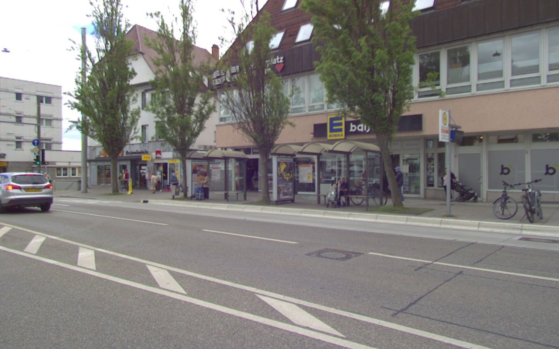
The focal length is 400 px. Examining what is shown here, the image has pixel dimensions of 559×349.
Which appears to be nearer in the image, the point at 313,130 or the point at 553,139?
the point at 553,139

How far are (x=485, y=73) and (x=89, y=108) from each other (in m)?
24.2

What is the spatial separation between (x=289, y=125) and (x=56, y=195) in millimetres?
13833

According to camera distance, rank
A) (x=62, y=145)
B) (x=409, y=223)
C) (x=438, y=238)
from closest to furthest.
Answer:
(x=438, y=238)
(x=409, y=223)
(x=62, y=145)

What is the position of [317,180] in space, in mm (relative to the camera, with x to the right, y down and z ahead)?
(1722, 248, 18541)

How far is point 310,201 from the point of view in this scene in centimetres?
2076

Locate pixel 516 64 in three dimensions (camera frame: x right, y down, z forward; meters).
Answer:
(9.85, -4.50, 17.43)

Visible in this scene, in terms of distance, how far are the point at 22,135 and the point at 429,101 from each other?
56821 mm

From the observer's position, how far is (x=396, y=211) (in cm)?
1526

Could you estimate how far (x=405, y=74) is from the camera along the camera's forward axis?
1453cm

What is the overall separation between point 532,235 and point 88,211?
48.4 feet

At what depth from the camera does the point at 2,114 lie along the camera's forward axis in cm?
5278

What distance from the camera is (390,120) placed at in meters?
15.1

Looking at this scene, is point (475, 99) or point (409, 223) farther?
point (475, 99)

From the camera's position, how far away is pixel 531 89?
16.8 metres

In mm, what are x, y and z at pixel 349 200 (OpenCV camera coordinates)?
(3018, 1087, 17687)

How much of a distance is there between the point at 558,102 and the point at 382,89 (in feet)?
24.2

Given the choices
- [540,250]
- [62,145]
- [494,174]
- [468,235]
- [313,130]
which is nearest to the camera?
[540,250]

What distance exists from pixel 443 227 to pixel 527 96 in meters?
8.47

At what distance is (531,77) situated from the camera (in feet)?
55.9

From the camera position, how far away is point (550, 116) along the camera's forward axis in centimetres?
1653

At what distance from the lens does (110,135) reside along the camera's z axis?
27.5 meters

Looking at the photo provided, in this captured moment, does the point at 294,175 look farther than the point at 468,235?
Yes
